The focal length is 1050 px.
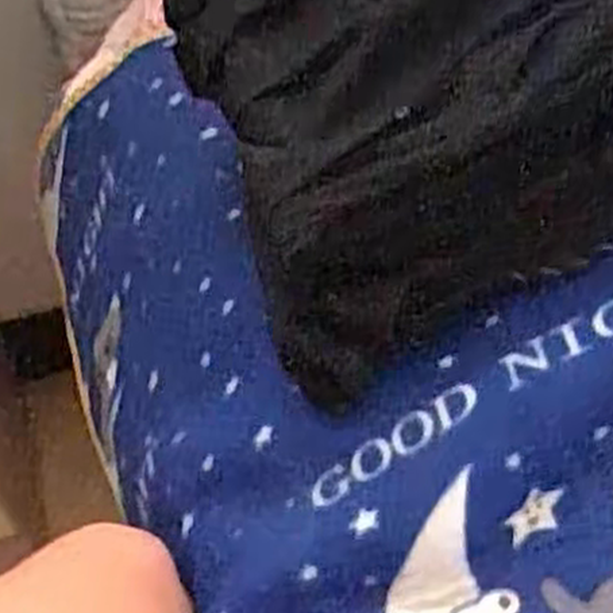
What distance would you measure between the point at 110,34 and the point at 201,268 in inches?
19.51

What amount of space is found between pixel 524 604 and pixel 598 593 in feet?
0.126

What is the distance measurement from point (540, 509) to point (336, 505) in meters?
0.108

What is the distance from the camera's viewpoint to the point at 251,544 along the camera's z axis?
0.570m

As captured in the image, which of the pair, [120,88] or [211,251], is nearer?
[211,251]

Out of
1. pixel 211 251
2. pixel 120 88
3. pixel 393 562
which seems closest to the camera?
pixel 393 562

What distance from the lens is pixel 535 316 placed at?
0.557m

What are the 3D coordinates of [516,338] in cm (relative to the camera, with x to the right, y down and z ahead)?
(11.2, 1.7, 55.6)

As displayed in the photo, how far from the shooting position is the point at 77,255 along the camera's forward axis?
2.914ft

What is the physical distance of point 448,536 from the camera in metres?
0.539

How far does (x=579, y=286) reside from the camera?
0.559 m

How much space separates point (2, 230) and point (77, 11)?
1.577ft

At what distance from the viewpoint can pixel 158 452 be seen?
2.218 feet

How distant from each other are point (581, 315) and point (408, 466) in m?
0.122

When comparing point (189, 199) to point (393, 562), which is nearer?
point (393, 562)

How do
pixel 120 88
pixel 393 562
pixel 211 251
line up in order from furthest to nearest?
pixel 120 88 > pixel 211 251 > pixel 393 562

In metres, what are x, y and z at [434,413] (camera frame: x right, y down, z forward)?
(0.068, 0.057, 0.551)

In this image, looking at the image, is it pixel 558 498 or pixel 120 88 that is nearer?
pixel 558 498

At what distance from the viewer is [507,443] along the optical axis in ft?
1.786

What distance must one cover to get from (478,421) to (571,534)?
77mm

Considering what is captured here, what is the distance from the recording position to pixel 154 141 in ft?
2.680

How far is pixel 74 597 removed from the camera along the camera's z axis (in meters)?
0.524

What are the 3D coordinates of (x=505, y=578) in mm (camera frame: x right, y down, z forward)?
(104, 142, 531)
